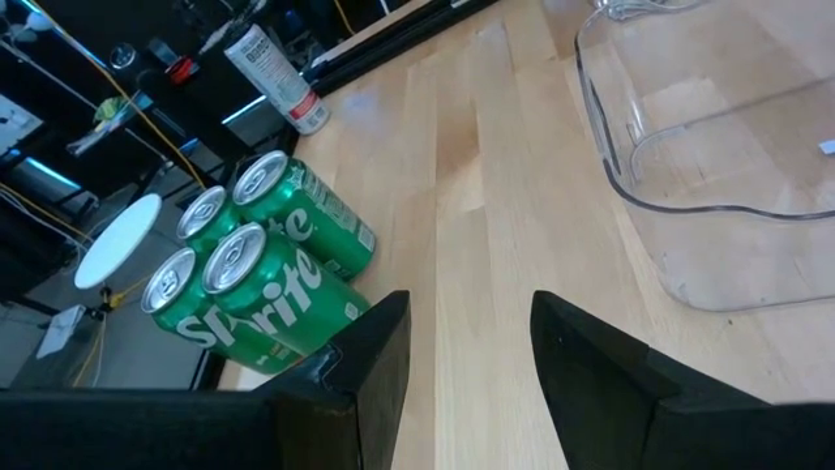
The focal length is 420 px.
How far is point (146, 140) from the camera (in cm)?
366.5
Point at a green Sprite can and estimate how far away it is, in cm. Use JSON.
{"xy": [180, 308], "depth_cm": 29.8}
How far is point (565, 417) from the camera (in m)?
0.084
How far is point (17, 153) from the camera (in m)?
3.723
